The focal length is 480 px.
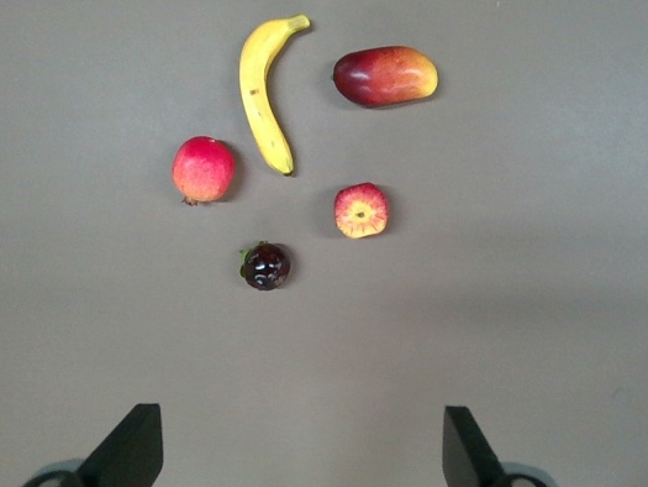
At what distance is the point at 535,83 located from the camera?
58.4 centimetres

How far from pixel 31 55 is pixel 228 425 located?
572 mm

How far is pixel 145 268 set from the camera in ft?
2.19

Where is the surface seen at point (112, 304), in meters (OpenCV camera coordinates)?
(-0.299, 0.087, 0.680)

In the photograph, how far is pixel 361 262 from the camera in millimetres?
638

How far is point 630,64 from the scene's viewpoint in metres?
0.57

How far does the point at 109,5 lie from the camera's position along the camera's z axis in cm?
61.6

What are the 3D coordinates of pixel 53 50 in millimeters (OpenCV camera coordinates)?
(-354, -253, 631)

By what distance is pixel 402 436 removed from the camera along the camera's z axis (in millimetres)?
671

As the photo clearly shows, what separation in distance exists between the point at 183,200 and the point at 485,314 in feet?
1.42

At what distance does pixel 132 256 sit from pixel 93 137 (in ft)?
0.55

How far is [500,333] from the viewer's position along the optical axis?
25.01 inches

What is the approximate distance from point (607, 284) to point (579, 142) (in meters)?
0.19

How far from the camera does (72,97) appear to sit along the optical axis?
638 millimetres

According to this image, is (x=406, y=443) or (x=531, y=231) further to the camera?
(x=406, y=443)

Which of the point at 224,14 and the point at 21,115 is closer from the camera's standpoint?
the point at 224,14

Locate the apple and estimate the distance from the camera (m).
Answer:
(359, 210), 0.564 m
